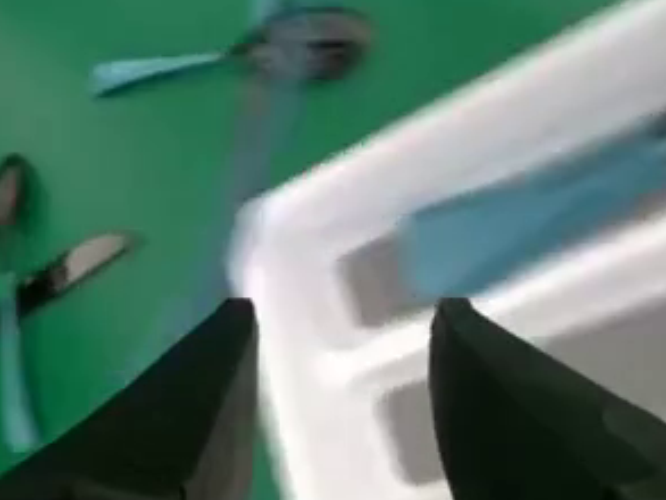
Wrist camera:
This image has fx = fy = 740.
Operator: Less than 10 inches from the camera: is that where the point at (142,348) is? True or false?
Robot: false
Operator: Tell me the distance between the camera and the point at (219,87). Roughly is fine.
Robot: 14 inches
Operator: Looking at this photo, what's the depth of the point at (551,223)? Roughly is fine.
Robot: 10 inches
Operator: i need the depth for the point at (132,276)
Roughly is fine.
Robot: 14 inches
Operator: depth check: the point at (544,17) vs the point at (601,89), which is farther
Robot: the point at (544,17)
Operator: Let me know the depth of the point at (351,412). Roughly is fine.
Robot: 11 inches
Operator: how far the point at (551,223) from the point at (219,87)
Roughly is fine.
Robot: 7 inches
